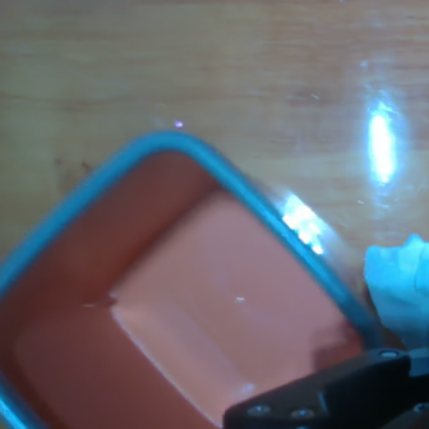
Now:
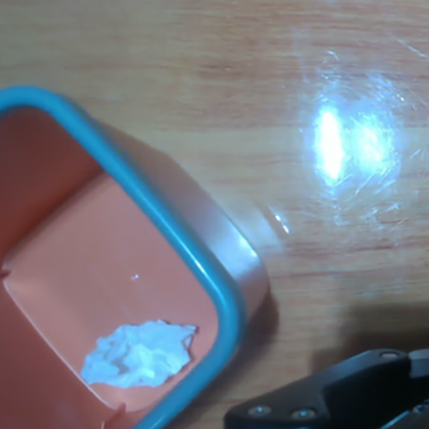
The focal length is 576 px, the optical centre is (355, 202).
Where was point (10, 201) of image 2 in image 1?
[126, 233]
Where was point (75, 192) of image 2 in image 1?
[174, 220]
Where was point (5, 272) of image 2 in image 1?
[113, 300]
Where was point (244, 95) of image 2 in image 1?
[332, 120]
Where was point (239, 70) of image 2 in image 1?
[326, 97]
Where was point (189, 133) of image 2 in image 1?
[280, 159]
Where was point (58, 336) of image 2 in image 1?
[161, 361]
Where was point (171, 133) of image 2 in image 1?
[263, 160]
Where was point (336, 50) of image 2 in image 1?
[420, 73]
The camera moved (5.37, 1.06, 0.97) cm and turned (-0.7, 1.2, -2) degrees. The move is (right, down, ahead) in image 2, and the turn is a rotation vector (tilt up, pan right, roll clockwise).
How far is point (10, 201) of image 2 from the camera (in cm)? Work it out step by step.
In image 1: (126, 233)
Lens distortion: small
Without the rotation = (126, 233) rotated by (0.7, -1.2, 2) degrees = (111, 218)
Disparity in x = 111 - 10 = 101 px
Pixels from centre = 111 - 355 = -244 px
Depth = (focal length * move right - pixels from centre * move ahead) / disparity = (576 * 5.37 - (-244) * 0.97) / 101 = (3093.12 - (-236.68)) / 101 = 3329.8 / 101 = 33.0 cm
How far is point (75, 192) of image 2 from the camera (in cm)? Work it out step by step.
In image 1: (174, 220)
Lens distortion: small
Without the rotation = (174, 220) rotated by (0.7, -1.2, 2) degrees = (160, 206)
Disparity in x = 160 - 75 = 85 px
Pixels from centre = 160 - 355 = -195 px
Depth = (focal length * move right - pixels from centre * move ahead) / disparity = (576 * 5.37 - (-195) * 0.97) / 85 = (3093.12 - (-189.15)) / 85 = 3282.27 / 85 = 38.6 cm
